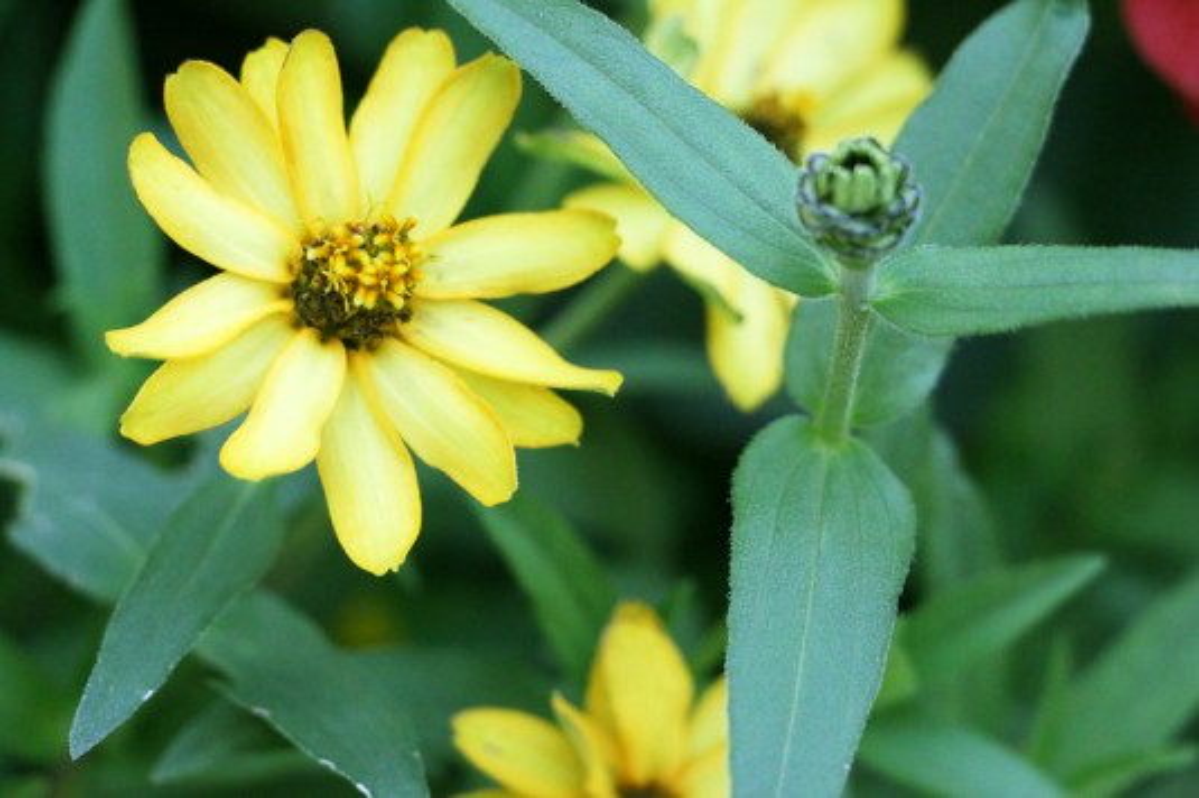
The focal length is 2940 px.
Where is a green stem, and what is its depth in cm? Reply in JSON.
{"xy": [846, 355], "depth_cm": 24.1}
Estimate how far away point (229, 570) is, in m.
0.25
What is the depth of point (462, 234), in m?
0.25
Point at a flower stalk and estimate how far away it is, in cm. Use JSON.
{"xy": [857, 240], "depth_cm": 22.2}
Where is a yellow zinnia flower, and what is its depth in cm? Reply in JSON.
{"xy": [355, 281], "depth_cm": 24.8}
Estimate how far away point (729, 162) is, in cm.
24.1
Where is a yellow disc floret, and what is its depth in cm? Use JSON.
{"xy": [357, 281], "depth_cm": 24.8}
